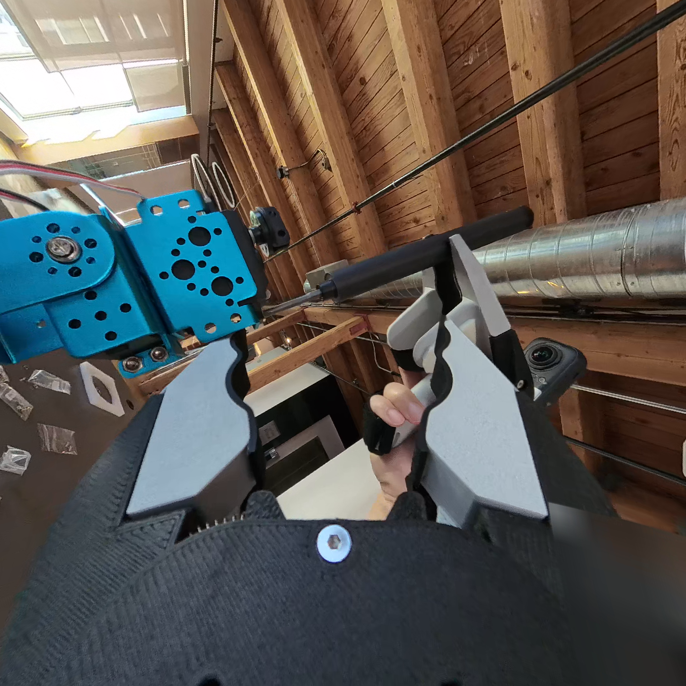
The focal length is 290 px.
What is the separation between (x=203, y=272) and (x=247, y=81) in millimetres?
6020

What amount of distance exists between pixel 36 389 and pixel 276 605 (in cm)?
71.0

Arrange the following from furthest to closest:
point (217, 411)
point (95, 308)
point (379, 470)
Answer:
point (379, 470) > point (95, 308) > point (217, 411)

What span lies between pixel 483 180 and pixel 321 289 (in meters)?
2.474

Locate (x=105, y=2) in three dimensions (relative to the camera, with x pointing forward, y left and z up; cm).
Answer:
(323.9, 267.2, 383.4)

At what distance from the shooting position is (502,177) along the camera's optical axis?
77.34 inches

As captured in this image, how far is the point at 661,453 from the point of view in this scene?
1.884m

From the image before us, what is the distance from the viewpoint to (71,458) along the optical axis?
505 mm

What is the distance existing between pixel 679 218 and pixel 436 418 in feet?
4.795

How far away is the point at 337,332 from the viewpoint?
128.20 inches

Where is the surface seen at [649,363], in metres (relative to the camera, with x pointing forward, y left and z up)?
(1.261, -1.342, -0.088)

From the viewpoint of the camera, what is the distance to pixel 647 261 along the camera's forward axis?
1.019m

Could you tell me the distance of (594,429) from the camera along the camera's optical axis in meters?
2.049

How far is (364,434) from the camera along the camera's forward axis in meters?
0.212

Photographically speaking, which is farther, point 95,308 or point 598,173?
point 598,173

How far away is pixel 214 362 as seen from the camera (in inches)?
3.96

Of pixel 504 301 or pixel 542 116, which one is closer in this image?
pixel 542 116
